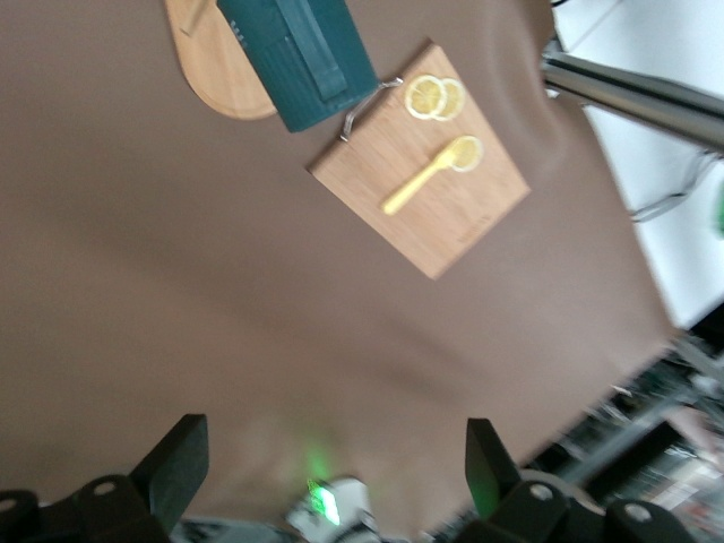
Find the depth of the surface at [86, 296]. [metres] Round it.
It's 0.61 metres away.
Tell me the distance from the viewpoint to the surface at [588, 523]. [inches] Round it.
I'd estimate 4 inches.
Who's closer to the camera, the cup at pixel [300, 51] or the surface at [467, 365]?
The cup at pixel [300, 51] is the nearer one.
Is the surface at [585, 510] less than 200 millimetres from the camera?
Yes
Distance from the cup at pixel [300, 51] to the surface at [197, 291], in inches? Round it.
19 inches
